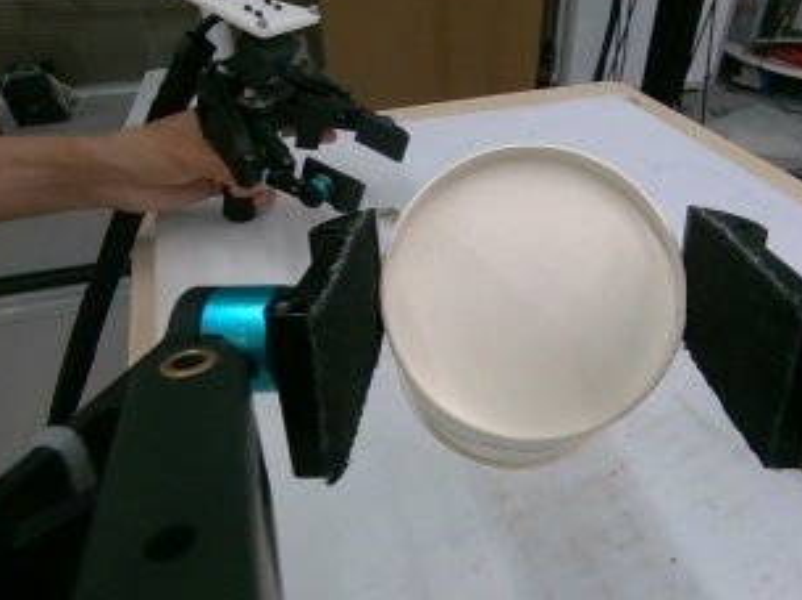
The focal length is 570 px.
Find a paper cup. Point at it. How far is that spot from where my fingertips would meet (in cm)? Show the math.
Where the fingertips would meet: pixel (531, 316), depth ≈ 11.2 cm
Paper cup: pixel (532, 311), depth ≈ 10.3 cm
Ahead = object depth - fingertip depth = 10.3 - 11.2 = -0.9 cm
Right of the fingertips ≈ 0.0 cm
Down from the fingertips ≈ -0.1 cm
Total distance = √(ahead² + right² + down²) = √((-0.9)² + 0.0² + (-0.1)²) = 0.9 cm
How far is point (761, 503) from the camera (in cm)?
26.3
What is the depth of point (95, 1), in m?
2.244
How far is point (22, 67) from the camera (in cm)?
219.4
